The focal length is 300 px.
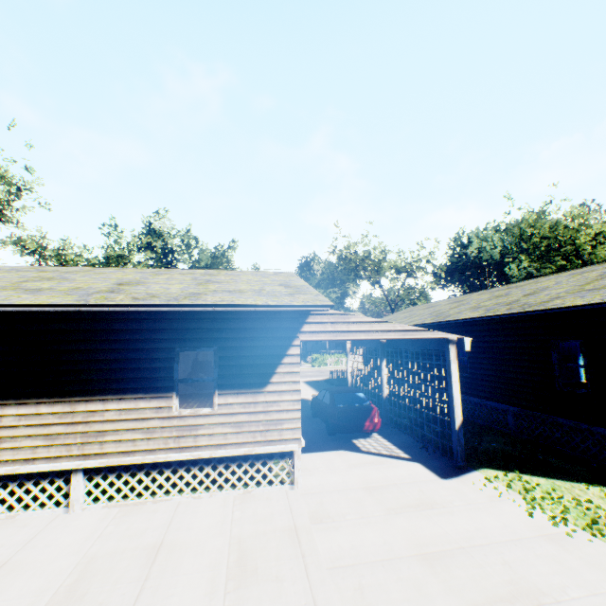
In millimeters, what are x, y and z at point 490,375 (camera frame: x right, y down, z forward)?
(7744, 2999, 12547)

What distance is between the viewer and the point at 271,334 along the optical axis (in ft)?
26.1

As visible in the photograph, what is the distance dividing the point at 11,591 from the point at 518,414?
1416cm

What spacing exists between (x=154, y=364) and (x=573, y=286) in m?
13.5

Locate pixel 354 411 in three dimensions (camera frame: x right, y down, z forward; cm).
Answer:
(193, 405, 1133)

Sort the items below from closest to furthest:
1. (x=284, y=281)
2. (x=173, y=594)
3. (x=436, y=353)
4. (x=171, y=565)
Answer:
(x=173, y=594)
(x=171, y=565)
(x=284, y=281)
(x=436, y=353)

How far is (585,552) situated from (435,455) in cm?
451

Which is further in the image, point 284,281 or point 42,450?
point 284,281

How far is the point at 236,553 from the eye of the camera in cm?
530

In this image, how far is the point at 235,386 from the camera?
7621 millimetres

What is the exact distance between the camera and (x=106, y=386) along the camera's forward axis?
23.4 feet

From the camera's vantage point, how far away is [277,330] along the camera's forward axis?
26.2ft

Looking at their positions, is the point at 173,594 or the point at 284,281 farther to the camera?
the point at 284,281

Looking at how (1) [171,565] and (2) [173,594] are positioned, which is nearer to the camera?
(2) [173,594]

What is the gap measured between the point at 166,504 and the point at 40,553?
2.21 metres

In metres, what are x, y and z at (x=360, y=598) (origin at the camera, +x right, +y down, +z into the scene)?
(0.81, 4.21, 4.31)

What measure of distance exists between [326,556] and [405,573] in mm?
1291

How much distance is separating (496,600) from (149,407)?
23.7 feet

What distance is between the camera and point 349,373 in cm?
1814

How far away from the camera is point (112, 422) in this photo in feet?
23.1

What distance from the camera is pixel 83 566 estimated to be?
505 centimetres

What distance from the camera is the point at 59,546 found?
557cm

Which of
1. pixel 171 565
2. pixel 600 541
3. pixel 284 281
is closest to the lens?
pixel 171 565
